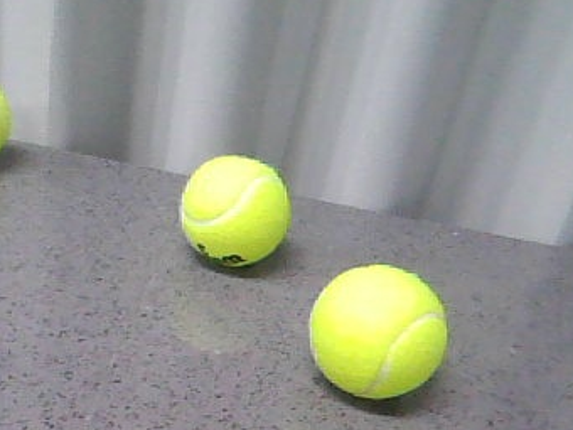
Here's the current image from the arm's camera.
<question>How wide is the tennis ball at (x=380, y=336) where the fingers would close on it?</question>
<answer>6.4 centimeters wide.</answer>
